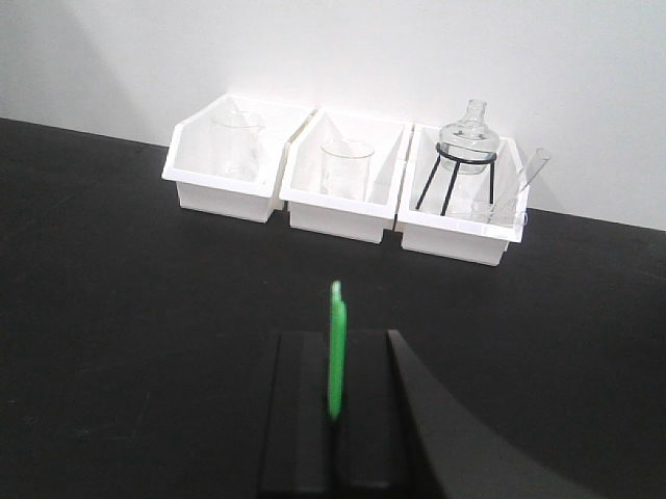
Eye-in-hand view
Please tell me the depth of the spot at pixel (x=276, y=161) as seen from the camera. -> 68.1 centimeters
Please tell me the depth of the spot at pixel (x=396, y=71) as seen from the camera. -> 79.3 centimeters
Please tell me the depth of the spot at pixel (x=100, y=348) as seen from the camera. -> 48.3 centimeters
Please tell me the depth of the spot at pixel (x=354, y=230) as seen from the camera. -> 69.3 centimeters
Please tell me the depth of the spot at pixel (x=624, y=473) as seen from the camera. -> 42.0 centimeters
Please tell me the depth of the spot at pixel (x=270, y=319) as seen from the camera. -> 54.3 centimeters
